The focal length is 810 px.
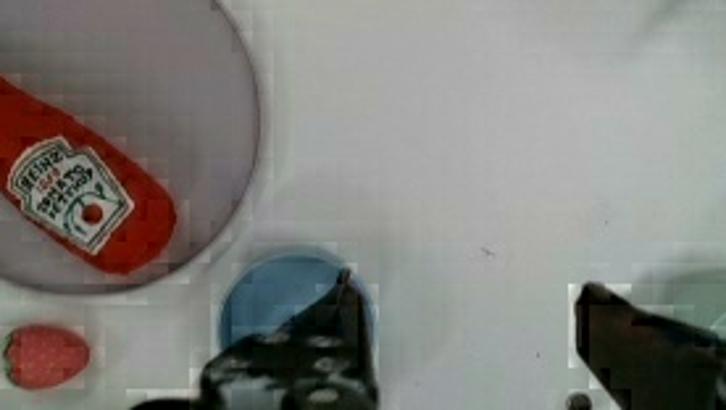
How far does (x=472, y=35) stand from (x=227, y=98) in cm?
16.9

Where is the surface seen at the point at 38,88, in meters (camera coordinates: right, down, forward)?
(-0.216, -0.078, 0.526)

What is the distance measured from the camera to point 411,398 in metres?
0.55

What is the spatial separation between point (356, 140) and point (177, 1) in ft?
0.50

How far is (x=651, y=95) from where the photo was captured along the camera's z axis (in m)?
0.56

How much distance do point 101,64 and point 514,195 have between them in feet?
0.95

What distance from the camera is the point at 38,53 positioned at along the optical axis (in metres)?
0.53

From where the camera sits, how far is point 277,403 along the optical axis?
10.8cm

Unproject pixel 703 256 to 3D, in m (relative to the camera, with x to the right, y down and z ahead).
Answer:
(0.226, 0.034, 0.558)

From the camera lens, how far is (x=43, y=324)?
533 millimetres

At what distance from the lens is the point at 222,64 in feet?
1.75

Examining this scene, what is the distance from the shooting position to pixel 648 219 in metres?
0.56

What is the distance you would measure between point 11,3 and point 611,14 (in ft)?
1.31

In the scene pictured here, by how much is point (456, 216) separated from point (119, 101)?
0.780 feet

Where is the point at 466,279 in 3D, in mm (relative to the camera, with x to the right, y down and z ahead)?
(69, 50, 550)

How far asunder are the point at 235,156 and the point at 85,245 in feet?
0.37

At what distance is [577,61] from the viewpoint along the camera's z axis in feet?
1.80

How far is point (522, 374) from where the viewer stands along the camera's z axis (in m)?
0.56
